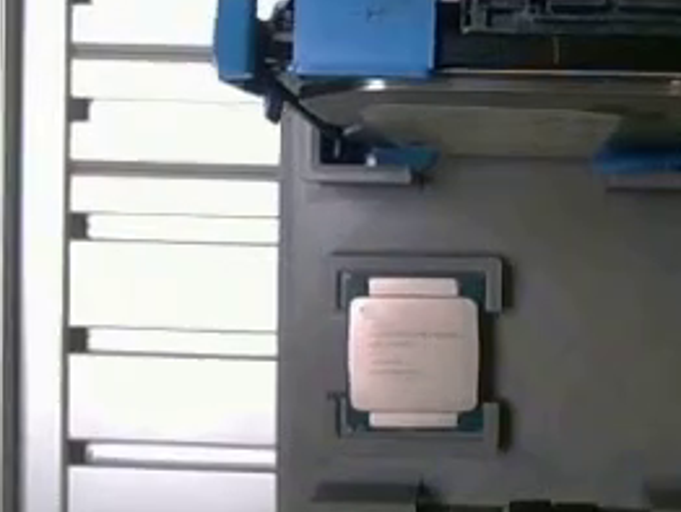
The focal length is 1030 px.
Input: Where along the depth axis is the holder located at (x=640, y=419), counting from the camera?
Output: approx. 13.2 in
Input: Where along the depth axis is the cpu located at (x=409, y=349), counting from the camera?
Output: approx. 13.1 in
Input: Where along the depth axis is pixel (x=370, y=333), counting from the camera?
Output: approx. 13.2 in
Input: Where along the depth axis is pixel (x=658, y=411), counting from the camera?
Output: approx. 13.1 in
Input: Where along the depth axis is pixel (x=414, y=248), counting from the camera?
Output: approx. 13.5 in
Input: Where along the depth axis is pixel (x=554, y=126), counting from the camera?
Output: approx. 9.8 in
